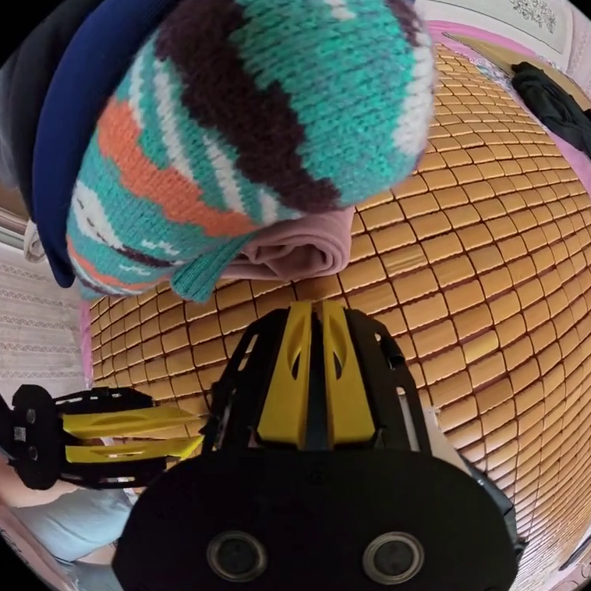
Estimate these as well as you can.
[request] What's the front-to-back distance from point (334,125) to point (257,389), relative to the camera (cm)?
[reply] 2.4 cm
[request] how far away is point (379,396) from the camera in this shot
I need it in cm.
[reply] 6.4 cm
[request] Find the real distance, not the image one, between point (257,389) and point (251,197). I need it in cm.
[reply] 6.8 cm
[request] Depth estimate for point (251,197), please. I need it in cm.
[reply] 7.5 cm
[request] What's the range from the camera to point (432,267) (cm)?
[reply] 17.5 cm
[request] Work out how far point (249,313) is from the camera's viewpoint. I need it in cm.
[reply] 21.3 cm
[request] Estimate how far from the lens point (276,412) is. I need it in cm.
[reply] 6.3 cm
